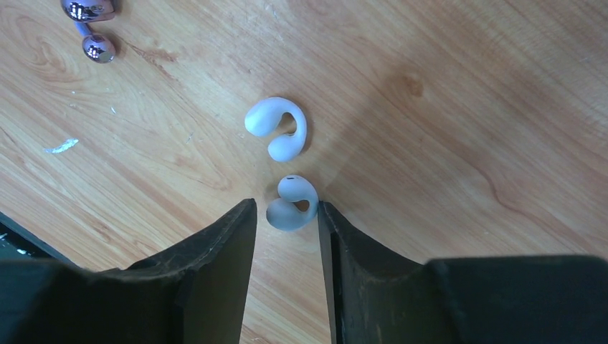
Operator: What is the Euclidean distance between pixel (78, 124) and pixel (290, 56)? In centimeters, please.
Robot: Around 13.4 centimetres
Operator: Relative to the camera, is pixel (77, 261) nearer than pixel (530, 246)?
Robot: No
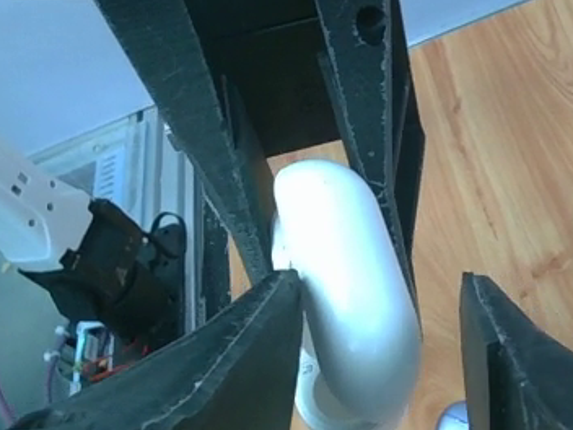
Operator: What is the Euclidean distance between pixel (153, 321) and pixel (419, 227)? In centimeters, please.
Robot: Around 26.0 centimetres
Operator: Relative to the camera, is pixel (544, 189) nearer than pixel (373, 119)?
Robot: No
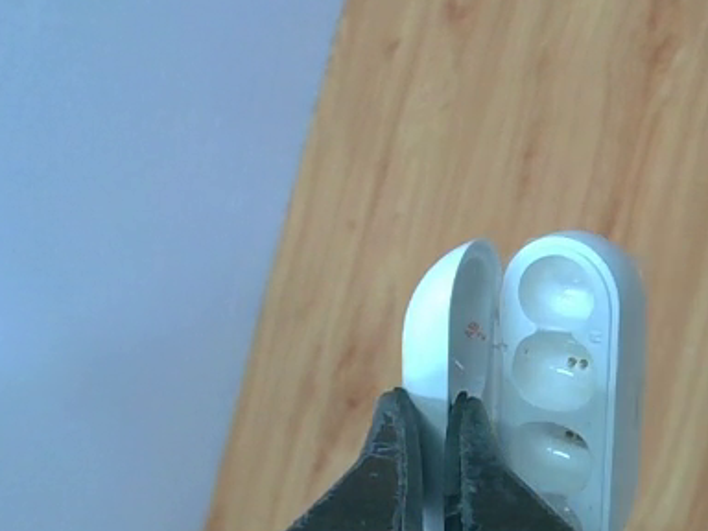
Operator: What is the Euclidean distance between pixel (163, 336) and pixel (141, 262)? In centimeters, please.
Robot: Around 6.5 centimetres
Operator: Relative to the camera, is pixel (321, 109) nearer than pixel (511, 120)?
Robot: No
